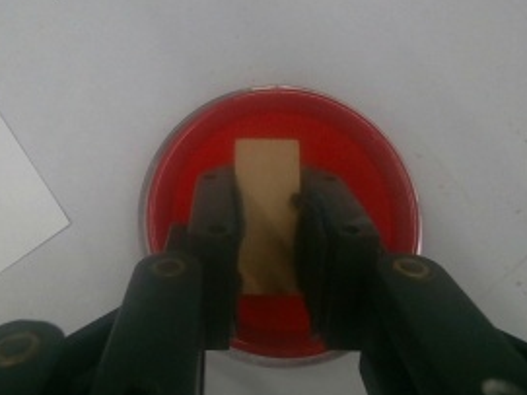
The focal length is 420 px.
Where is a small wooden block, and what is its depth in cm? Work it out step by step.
Location: (267, 156)
Edges: (268, 141), (268, 292)
Span in pixels = 292 - 141 = 151 px
Physical span ≈ 3.4 cm
Distance = focal length * physical span / span in pixels = 420 * 3.4 / 151 = 9.5 cm
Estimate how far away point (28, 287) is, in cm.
12.5
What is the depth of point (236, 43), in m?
0.146
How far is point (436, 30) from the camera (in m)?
0.150
